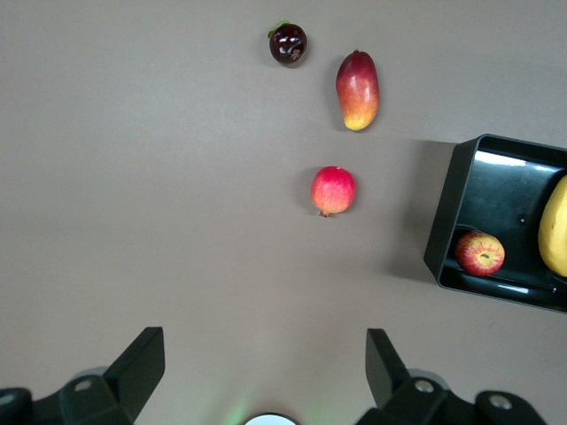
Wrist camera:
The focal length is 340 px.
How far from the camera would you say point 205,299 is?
Around 68.5 cm.

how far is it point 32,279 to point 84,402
About 77.4 cm, straight-line.

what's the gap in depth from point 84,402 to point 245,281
by 57.5 cm

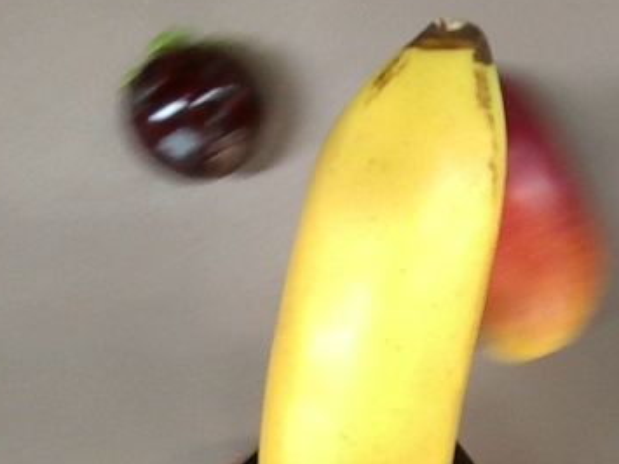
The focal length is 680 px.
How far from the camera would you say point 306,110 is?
Around 31.8 cm.

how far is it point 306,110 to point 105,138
About 10.1 cm, straight-line.

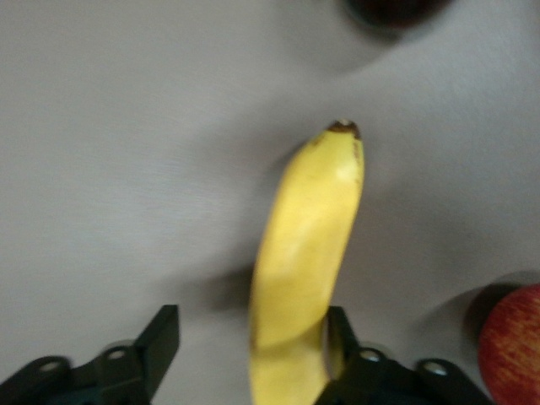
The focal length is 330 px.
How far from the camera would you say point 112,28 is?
Around 16.2 cm.

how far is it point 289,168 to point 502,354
About 12.3 cm, straight-line.

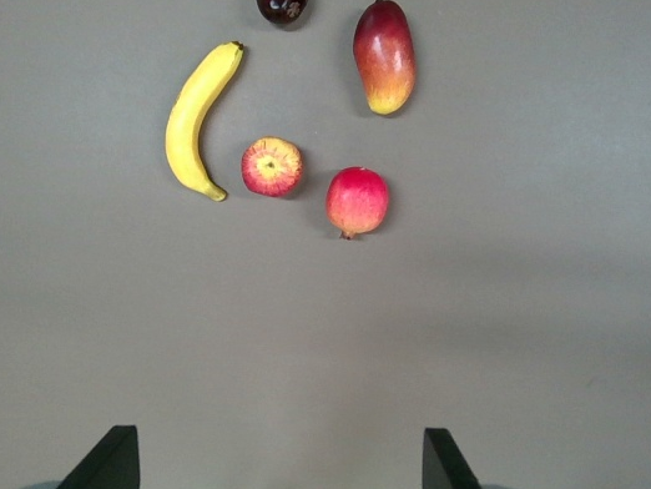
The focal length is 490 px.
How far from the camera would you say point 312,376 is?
Around 66.9 cm.

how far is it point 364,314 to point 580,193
About 31.2 cm, straight-line.

